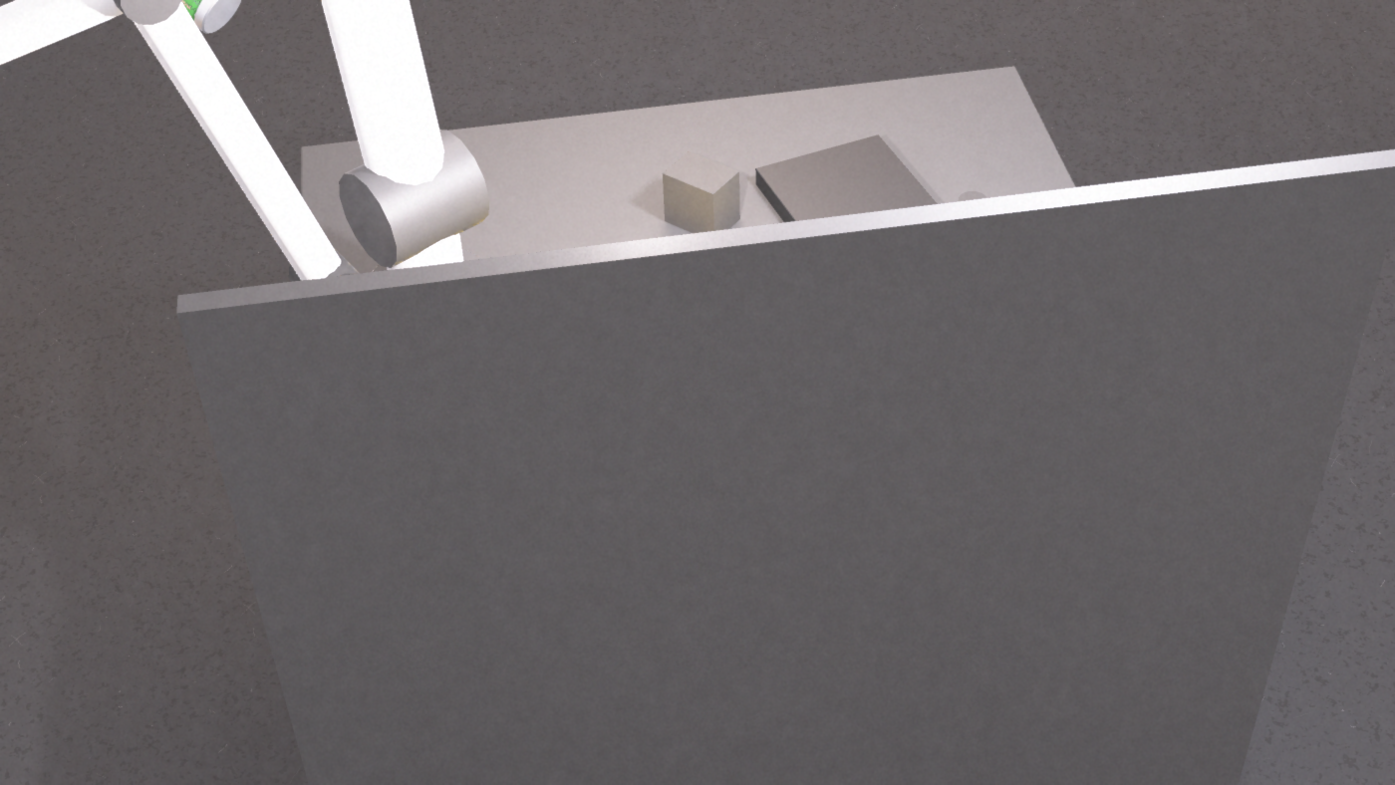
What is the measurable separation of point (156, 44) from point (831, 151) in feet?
2.851

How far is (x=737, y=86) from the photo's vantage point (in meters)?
3.528

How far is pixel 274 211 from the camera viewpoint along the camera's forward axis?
1.800m

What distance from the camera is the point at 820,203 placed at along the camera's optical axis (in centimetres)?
217.3

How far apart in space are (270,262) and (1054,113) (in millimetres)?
1402

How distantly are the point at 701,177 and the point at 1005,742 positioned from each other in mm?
709

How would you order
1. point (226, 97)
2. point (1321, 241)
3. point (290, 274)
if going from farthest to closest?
point (290, 274) > point (226, 97) > point (1321, 241)

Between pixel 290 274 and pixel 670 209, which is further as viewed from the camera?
pixel 670 209

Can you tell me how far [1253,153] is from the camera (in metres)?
3.331

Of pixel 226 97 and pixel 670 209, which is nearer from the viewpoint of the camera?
pixel 226 97

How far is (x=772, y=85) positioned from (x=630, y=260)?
2.204m

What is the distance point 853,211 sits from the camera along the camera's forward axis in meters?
2.161

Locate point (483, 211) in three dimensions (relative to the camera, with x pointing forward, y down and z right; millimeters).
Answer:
(2001, -189, -223)

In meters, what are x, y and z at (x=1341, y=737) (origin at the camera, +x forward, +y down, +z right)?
(2.424, 0.436, 0.814)

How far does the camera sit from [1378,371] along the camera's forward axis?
291.8cm

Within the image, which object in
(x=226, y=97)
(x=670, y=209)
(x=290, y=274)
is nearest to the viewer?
(x=226, y=97)

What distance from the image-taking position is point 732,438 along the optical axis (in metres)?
1.520

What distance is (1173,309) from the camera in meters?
1.500

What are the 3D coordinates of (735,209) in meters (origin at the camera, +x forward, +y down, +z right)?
(2.178, -0.208, 0.044)

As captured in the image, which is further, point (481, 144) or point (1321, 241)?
point (481, 144)

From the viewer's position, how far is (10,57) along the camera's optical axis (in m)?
1.615

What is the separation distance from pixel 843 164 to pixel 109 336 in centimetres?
139.8

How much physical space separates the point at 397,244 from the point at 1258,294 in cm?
86.5
